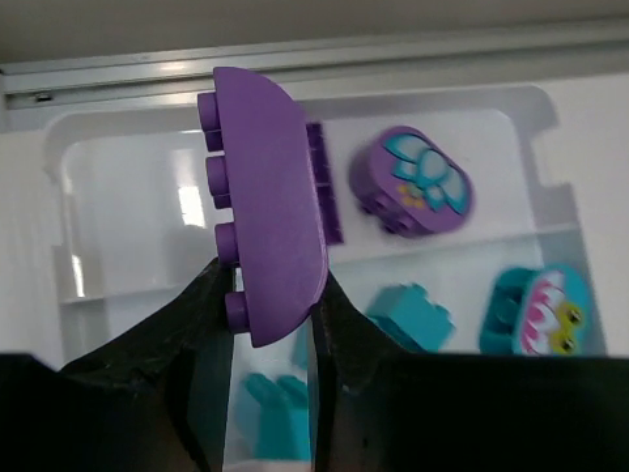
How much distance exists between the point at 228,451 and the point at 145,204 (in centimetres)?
12.5

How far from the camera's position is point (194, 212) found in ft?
0.837

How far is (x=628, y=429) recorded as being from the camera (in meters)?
0.032

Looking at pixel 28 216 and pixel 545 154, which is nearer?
pixel 28 216

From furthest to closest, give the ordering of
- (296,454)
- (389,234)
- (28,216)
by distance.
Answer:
(389,234) > (28,216) > (296,454)

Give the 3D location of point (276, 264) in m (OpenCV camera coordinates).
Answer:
(-0.008, 0.006, 0.112)

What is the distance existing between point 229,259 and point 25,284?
16.0 centimetres

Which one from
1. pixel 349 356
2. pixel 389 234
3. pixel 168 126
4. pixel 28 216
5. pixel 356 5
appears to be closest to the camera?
pixel 349 356

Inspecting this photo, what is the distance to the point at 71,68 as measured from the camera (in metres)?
0.269

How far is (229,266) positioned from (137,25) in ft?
0.694

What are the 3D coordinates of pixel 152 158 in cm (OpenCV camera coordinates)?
(-8.1, -3.9, 25.3)

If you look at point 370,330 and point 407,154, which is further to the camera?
point 407,154

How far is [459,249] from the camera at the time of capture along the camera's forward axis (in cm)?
29.5

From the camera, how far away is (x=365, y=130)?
286mm

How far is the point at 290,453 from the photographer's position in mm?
193

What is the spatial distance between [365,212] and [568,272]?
111 mm

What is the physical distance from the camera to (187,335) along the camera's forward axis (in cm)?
9.1

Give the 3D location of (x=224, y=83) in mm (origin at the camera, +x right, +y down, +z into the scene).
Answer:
(-21, -36, 118)

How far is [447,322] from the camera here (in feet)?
0.830

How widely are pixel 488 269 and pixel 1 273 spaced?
0.826ft

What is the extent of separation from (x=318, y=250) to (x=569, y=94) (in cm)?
29.1

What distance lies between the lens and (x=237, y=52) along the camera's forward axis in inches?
11.66

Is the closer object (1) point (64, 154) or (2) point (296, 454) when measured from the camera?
(2) point (296, 454)
